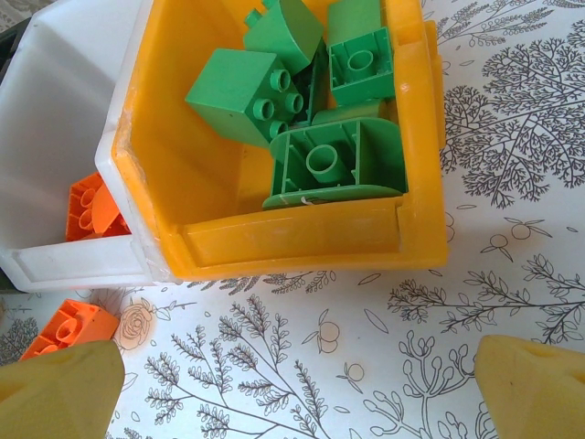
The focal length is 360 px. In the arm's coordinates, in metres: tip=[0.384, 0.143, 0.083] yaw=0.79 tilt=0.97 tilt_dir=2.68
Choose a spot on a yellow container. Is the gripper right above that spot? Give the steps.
Yellow container: at (274, 240)
Going straight down, the gripper lands at: (366, 368)
Gap right in the image ≈ -0.021 m
Gap up in the image ≈ 0.047 m
Image right, in the arm's axes = (cos(yaw), sin(yaw)) = (cos(0.79), sin(0.79)) = (0.704, 0.710)
Image up, in the arm's axes = (-sin(yaw), cos(yaw)) = (-0.710, 0.704)
Move = gap right · image right + gap up · image up = -0.021 · (0.704, 0.710) + 0.047 · (-0.710, 0.704) = (-0.048, 0.018) m
Target = tip + move = (0.384, 0.143) + (-0.048, 0.018) = (0.336, 0.161) m
Length of the move = √((-0.048)² + 0.018²) = 0.051 m
Lined up (within 0.02 m)? 0.051 ≥ 0.02, so no
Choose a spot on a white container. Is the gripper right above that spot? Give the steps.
White container: at (55, 137)
Going straight down, the gripper lands at: (366, 368)
Gap right in the image ≈ -0.181 m
Gap up in the image ≈ 0.146 m
Image right, in the arm's axes = (cos(yaw), sin(yaw)) = (cos(0.79), sin(0.79)) = (0.704, 0.710)
Image up, in the arm's axes = (-sin(yaw), cos(yaw)) = (-0.710, 0.704)
Move = gap right · image right + gap up · image up = -0.181 · (0.704, 0.710) + 0.146 · (-0.710, 0.704) = (-0.231, -0.026) m
Target = tip + move = (0.384, 0.143) + (-0.231, -0.026) = (0.153, 0.117) m
Length of the move = √((-0.231)² + (-0.026)²) = 0.232 m
Lined up (within 0.02 m)? 0.232 ≥ 0.02, so no
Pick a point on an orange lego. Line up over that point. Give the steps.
Orange lego: at (69, 331)
Going straight down, the gripper lands at: (366, 368)
Gap right in the image ≈ -0.157 m
Gap up in the image ≈ 0.023 m
Image right, in the arm's axes = (cos(yaw), sin(yaw)) = (cos(0.79), sin(0.79)) = (0.704, 0.710)
Image up, in the arm's axes = (-sin(yaw), cos(yaw)) = (-0.710, 0.704)
Move = gap right · image right + gap up · image up = -0.157 · (0.704, 0.710) + 0.023 · (-0.710, 0.704) = (-0.127, -0.095) m
Target = tip + move = (0.384, 0.143) + (-0.127, -0.095) = (0.257, 0.048) m
Length of the move = √((-0.127)² + (-0.095)²) = 0.159 m
Already lined up (within 0.02 m)? 0.159 ≥ 0.02, so no
